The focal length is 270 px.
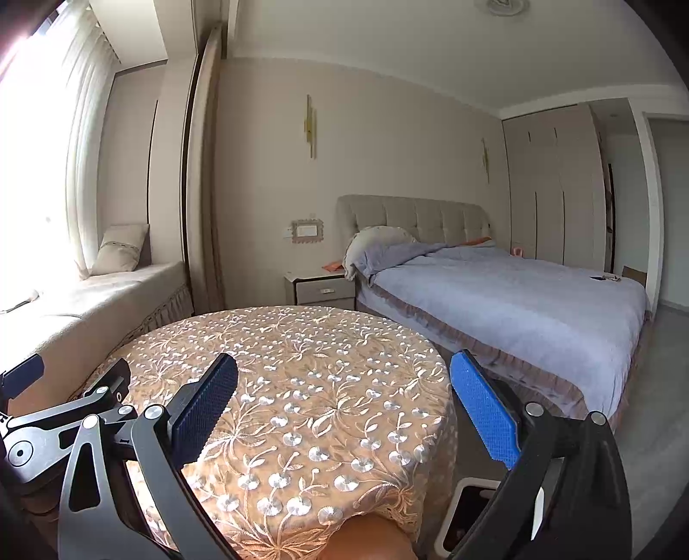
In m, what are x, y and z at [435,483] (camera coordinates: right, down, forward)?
(0.161, 0.354, 0.348)

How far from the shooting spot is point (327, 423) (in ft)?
1.033

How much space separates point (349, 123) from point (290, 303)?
1667mm

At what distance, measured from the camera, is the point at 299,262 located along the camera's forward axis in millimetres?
2171

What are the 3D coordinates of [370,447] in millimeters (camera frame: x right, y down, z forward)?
(30, 190, 264)

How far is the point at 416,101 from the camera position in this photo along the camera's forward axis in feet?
7.507

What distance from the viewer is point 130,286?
27.49 inches

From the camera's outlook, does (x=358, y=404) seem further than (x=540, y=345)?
No

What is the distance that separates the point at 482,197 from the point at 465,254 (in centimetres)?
123.2

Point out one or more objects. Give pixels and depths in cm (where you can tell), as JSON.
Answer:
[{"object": "nightstand", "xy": [325, 287], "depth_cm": 186.5}, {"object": "bed", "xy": [508, 293], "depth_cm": 100.4}, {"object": "white bin", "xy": [463, 508]}]

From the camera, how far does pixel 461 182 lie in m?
2.663

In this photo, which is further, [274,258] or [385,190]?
[385,190]

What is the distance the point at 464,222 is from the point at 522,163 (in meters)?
1.477

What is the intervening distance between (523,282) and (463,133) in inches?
91.12

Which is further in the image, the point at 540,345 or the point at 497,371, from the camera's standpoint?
the point at 497,371

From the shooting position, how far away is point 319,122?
199.7 centimetres

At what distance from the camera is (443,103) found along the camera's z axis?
2.417 meters

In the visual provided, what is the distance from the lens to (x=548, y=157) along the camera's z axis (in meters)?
2.302
